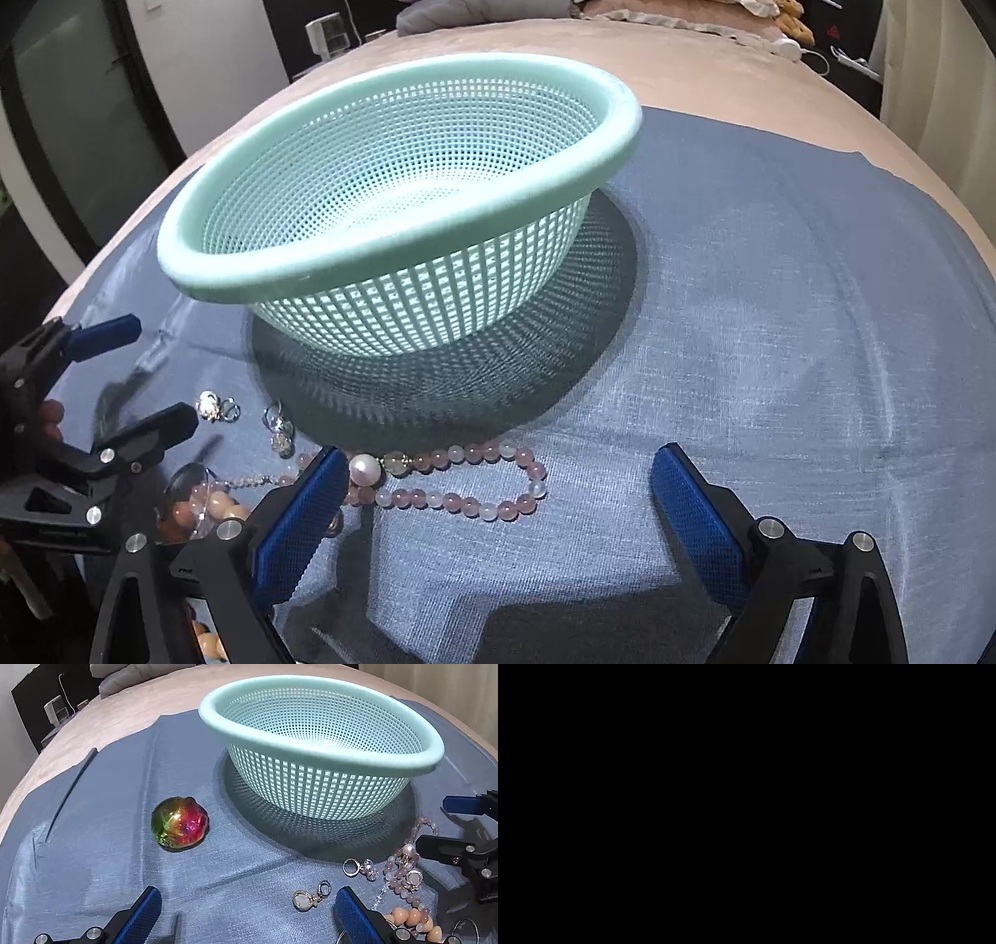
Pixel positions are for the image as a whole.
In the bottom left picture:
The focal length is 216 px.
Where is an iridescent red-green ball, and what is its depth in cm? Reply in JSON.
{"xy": [180, 828], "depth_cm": 15.4}
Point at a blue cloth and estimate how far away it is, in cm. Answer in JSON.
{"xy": [213, 890], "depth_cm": 13.8}
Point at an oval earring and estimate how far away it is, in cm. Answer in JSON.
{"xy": [306, 898], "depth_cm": 12.9}
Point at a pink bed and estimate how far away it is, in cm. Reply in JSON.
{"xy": [115, 716], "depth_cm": 46.5}
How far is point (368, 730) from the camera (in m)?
0.21
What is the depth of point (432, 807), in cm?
16.6
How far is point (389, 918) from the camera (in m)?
0.10
